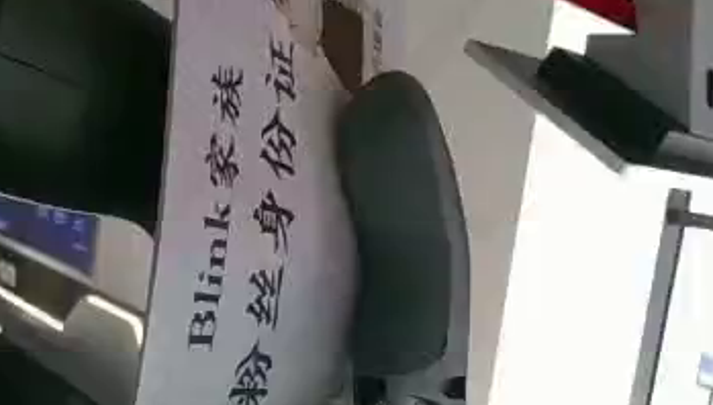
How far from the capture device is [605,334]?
368.7 centimetres

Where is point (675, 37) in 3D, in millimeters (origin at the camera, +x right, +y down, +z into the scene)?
(403, -206, 1124)

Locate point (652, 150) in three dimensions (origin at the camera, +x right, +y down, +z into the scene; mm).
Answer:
(347, -60, 1030)

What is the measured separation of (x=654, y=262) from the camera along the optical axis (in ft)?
12.79

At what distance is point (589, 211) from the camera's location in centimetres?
354.8

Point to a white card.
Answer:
[266, 144]

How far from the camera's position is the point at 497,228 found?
335.9cm

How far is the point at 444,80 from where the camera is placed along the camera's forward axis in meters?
3.62

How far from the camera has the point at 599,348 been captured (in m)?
3.67

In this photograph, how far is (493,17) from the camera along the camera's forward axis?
3.50m

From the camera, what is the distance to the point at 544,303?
3413 millimetres

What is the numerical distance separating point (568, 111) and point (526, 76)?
112mm
